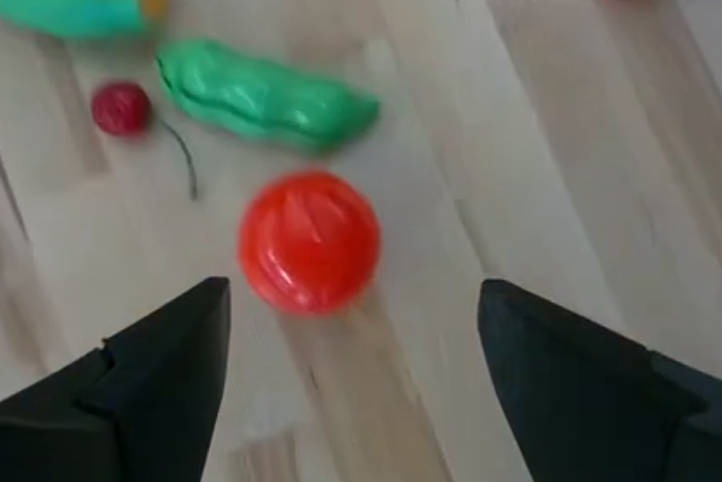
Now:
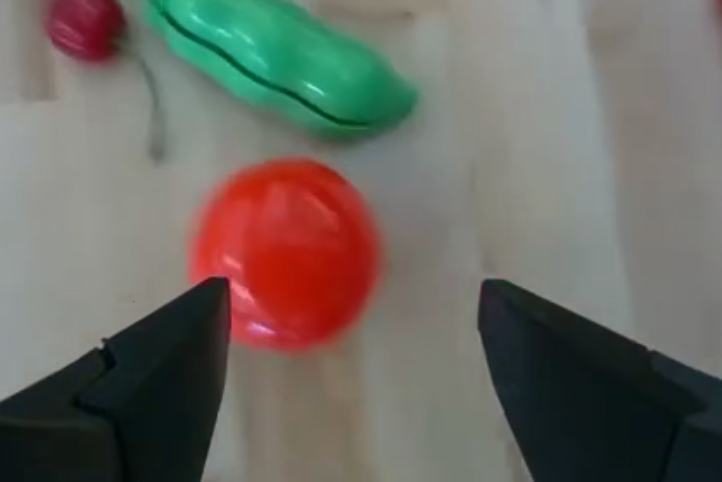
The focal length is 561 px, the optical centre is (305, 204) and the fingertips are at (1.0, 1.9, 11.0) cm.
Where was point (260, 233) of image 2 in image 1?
[286, 232]
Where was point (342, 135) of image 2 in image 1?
[331, 147]
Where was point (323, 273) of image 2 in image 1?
[339, 252]
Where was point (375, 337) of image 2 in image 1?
[393, 293]
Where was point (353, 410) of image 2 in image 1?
[388, 353]
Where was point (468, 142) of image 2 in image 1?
[428, 130]
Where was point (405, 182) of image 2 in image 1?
[386, 172]
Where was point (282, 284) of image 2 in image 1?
[310, 265]
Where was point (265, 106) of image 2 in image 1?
[267, 139]
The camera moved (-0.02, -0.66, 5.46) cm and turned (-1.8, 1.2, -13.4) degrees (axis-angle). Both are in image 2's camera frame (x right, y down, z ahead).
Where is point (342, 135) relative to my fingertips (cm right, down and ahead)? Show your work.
Same point in image 1: (331, 147)
Lens distortion: small
With the camera's turn undone = (331, 147) rotated by (1.8, -1.2, 13.4) degrees = (334, 136)
Disparity in x = 334 - 342 = -8 px, too small to triangulate
Depth by eye: about 17.3 cm
Right of the camera = (x - centre x) * depth / focal length = (342 - 305) * 17.3 / 561 = 1.1 cm
Down from the camera = (y - centre y) * depth / focal length = (135 - 204) * 17.3 / 561 = -2.1 cm
From the fingertips = (right, down, depth) - fingertips = (1.1, -2.1, 17.3) - (1.0, 1.9, 11.0) = (0.1, -4.0, 6.3) cm
Is that point where the fingertips would close? no
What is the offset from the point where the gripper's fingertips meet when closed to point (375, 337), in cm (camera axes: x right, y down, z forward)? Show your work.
Same point in image 1: (393, 293)
Lens distortion: small
With the camera's turn undone = (393, 293) rotated by (1.8, -1.2, 13.4) degrees = (360, 291)
Disparity in y = 291 - 337 = -46 px
Pixels from centre = 291 - 204 = 87 px
Depth = (focal length * move down - pixels from centre * move ahead) / disparity = (561 * (-0.66) - 87 * 5.46) / (-46) = (-370.26 - 475.02) / (-46) = -845.28 / (-46) = 18.4 cm
Right of the camera = (x - centre x) * depth / focal length = (375 - 305) * 18.4 / 561 = 2.3 cm
Down from the camera = (y - centre y) * depth / focal length = (337 - 204) * 18.4 / 561 = 4.4 cm
From the fingertips = (right, down, depth) - fingertips = (2.3, 4.4, 18.4) - (1.0, 1.9, 11.0) = (1.3, 2.5, 7.4) cm
Is that point where the fingertips would close? no
